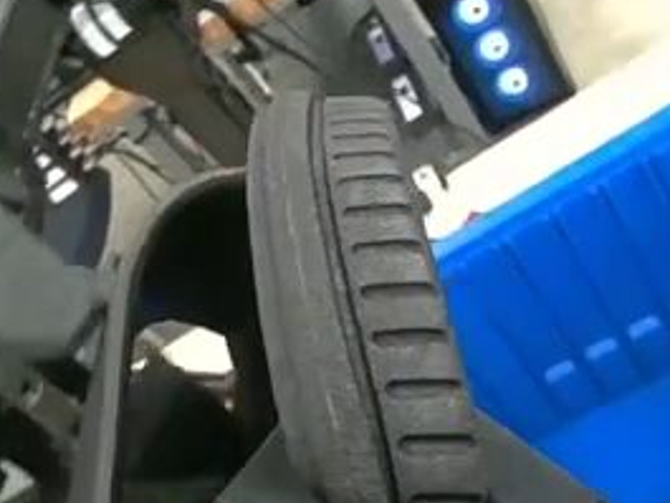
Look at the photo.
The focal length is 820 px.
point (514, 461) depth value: 0.3 feet
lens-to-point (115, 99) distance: 5.6 feet
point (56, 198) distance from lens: 6.3 feet
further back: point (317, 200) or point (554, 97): point (554, 97)
